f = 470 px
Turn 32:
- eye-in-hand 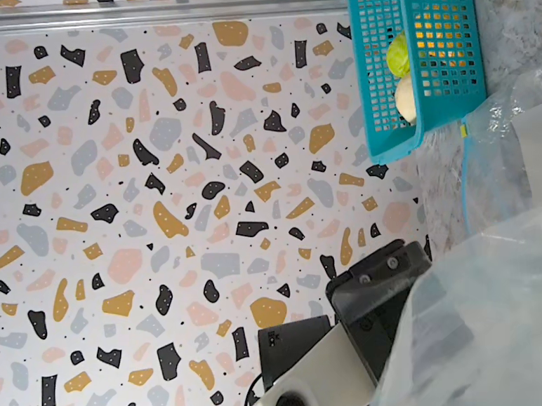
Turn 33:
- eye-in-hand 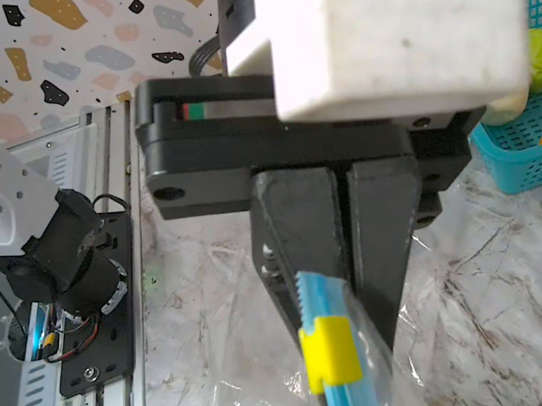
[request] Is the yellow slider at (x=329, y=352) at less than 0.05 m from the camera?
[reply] no
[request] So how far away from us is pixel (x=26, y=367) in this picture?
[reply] I'd estimate 0.562 m.
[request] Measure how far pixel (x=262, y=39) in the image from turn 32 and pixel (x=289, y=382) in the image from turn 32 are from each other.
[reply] Roughly 0.749 m in a straight line.
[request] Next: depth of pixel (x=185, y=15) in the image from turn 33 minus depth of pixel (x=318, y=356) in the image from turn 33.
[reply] Roughly 0.586 m farther from the camera.
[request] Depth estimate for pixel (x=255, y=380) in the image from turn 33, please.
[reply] The camera is 0.472 m from pixel (x=255, y=380) in the image from turn 33.
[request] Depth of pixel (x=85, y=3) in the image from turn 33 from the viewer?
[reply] It's roughly 0.671 m from the lens.
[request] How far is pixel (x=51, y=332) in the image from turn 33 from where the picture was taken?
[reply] Pixel (x=51, y=332) in the image from turn 33 sits about 0.568 m away.
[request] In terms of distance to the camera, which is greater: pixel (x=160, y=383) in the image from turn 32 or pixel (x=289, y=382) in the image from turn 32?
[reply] Pixel (x=160, y=383) in the image from turn 32 is farther.
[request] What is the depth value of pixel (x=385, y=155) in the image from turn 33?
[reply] Around 0.123 m.
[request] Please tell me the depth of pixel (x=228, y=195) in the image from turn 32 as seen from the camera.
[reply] I'd say 0.908 m.
